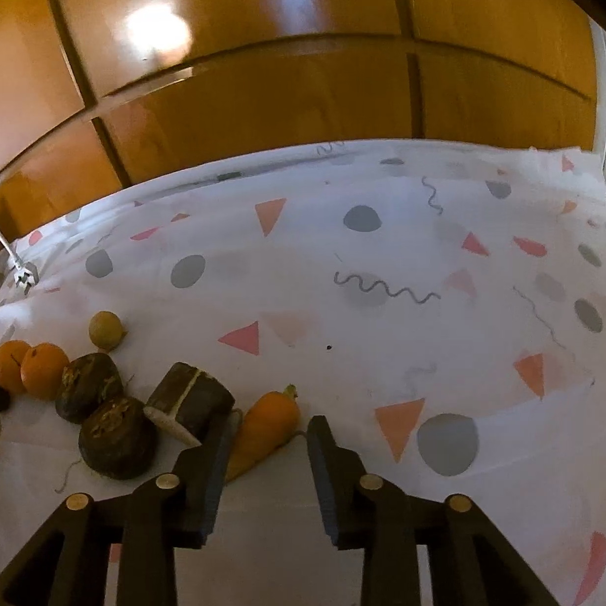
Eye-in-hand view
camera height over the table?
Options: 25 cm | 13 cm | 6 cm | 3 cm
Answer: 13 cm
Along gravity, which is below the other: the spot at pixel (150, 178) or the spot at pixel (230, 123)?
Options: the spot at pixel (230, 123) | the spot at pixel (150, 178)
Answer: the spot at pixel (150, 178)
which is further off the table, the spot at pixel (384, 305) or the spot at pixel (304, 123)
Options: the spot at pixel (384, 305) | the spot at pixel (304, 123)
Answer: the spot at pixel (304, 123)
